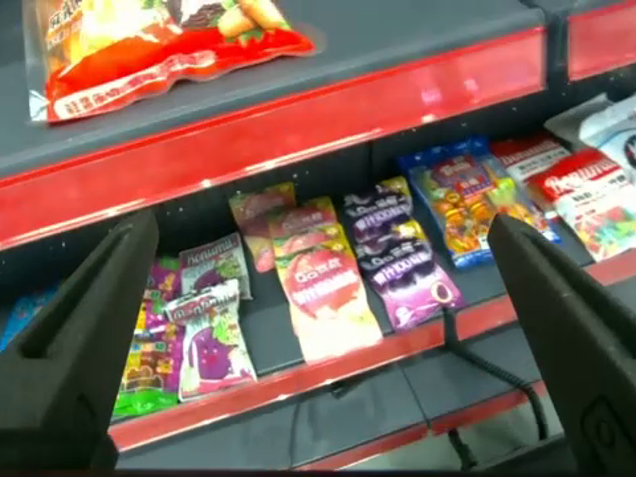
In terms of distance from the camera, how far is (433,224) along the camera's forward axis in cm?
68.8

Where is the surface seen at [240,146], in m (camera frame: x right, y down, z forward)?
(-0.049, -0.057, 0.271)

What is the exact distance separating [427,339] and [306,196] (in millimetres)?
310

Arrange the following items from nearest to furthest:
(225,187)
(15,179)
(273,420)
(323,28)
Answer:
1. (15,179)
2. (323,28)
3. (225,187)
4. (273,420)

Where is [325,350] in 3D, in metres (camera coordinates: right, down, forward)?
(0.010, 0.156, 0.599)

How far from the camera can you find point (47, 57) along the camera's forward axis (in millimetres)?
277

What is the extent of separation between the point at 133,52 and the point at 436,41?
0.634 ft

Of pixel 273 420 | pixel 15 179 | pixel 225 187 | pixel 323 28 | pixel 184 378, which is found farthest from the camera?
pixel 273 420

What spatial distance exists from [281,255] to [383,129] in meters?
0.391

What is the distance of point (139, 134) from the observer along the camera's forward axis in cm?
25.8

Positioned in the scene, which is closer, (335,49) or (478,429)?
(335,49)

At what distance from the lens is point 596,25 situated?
0.979 ft

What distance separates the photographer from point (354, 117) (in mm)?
283

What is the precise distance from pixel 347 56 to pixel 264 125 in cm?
7.3

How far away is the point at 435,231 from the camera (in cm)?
68.7

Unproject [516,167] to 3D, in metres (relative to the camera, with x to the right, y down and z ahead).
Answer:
(0.335, -0.120, 0.759)

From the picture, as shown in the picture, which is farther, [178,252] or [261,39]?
[178,252]

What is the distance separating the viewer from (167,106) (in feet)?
0.886

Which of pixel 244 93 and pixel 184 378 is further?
pixel 184 378

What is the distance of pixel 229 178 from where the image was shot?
0.279 m

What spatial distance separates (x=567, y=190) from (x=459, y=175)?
0.161 meters

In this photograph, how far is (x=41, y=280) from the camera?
27.59 inches

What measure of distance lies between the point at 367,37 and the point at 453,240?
1.376 ft
